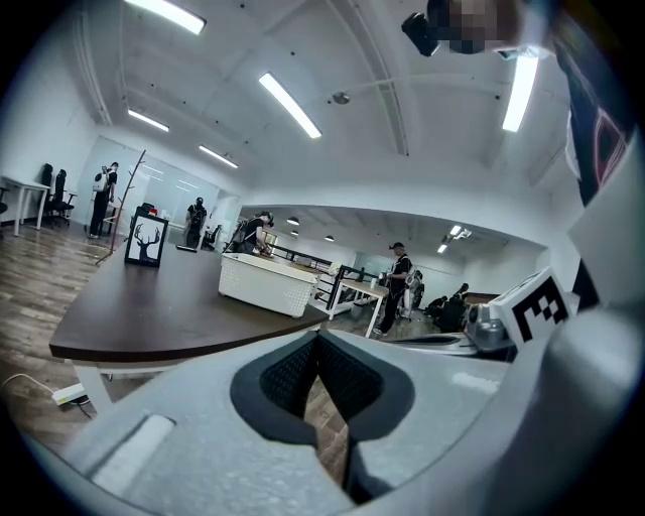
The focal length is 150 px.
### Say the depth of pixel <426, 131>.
182 cm

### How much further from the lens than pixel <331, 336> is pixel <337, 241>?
508 cm

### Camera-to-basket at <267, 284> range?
50 cm

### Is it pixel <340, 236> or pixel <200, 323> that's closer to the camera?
Pixel <200, 323>

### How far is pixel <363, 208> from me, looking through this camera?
280 cm

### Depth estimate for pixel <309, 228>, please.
526 cm

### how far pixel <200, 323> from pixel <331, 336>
36 cm

